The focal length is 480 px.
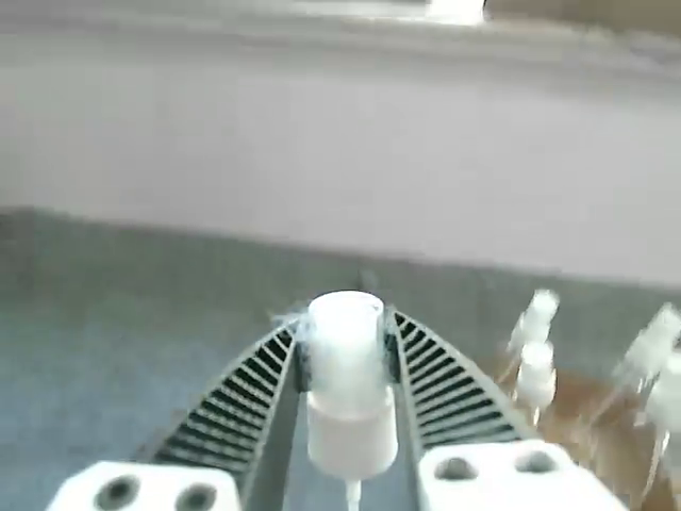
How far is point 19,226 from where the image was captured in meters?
0.622

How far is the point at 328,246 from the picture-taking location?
0.618m

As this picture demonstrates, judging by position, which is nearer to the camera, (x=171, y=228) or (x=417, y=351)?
(x=417, y=351)

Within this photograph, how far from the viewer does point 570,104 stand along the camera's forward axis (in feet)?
1.568

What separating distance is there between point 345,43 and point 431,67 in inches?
3.48

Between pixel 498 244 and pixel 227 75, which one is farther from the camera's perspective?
pixel 498 244

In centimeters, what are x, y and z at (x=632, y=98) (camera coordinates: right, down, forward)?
(28.5, -15.0, 46.7)

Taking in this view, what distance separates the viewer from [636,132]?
0.486m

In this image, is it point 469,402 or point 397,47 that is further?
point 397,47

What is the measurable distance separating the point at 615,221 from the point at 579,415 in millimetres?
238

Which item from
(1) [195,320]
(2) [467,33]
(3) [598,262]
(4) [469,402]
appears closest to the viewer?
(4) [469,402]

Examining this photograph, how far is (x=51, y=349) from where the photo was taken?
18.42 inches

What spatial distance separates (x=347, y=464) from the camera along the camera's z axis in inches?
5.03

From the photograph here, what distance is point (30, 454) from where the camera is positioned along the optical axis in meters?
0.384

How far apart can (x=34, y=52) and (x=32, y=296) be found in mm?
267

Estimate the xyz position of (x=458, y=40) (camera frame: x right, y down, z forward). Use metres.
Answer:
(0.113, -0.200, 0.457)

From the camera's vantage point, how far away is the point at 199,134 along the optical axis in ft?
1.818

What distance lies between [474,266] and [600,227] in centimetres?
14.6

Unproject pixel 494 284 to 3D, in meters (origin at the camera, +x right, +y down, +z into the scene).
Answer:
(0.185, 0.038, 0.574)

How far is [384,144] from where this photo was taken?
0.528m

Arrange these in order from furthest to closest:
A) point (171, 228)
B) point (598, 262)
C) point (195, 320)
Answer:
1. point (171, 228)
2. point (598, 262)
3. point (195, 320)

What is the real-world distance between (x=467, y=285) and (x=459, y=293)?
1.8 cm

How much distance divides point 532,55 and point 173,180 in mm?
422
